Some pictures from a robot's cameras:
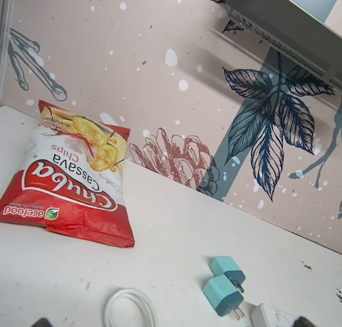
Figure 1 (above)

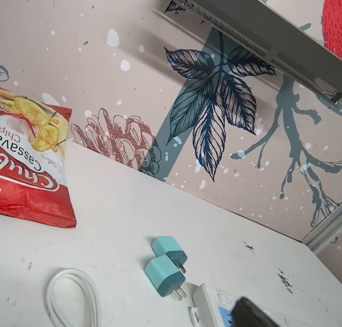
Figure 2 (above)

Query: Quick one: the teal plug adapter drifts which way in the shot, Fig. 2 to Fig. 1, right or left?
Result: right
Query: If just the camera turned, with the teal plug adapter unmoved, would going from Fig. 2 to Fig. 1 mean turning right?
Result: no
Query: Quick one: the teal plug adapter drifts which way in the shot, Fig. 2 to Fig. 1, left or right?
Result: right
